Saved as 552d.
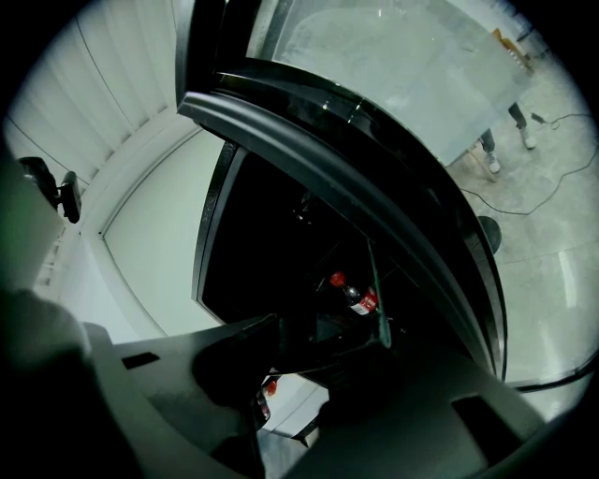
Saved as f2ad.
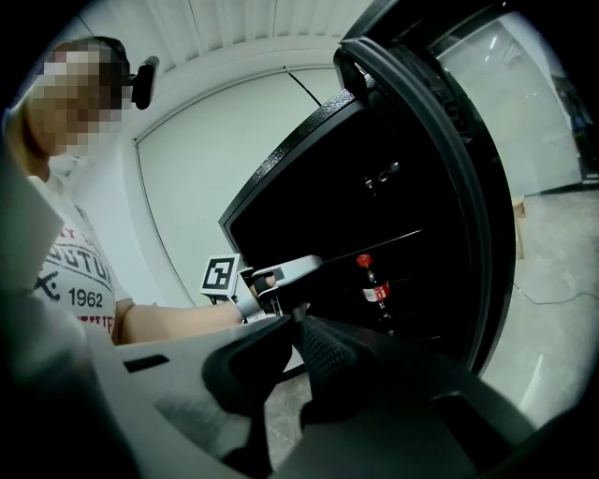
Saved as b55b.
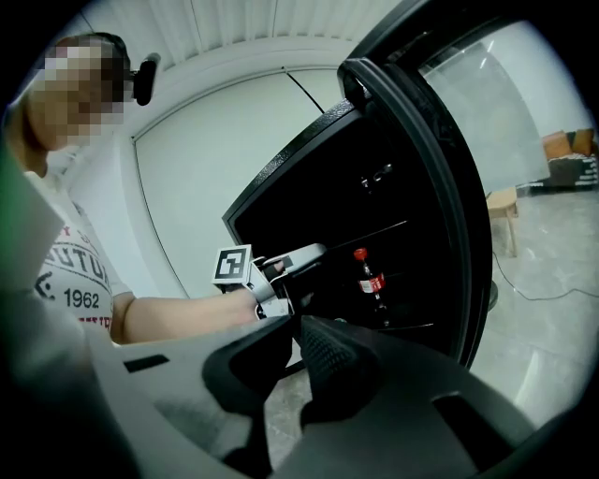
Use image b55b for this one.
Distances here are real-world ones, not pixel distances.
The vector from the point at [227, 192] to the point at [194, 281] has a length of 67 cm.
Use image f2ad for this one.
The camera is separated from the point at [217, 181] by 85 cm.
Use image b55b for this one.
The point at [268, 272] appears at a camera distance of 23 cm.
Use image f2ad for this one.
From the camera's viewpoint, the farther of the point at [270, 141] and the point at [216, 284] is the point at [270, 141].
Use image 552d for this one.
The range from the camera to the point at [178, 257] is 80 cm.
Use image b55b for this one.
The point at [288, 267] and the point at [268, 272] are 4 cm apart.
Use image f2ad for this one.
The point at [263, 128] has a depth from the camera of 88 cm.
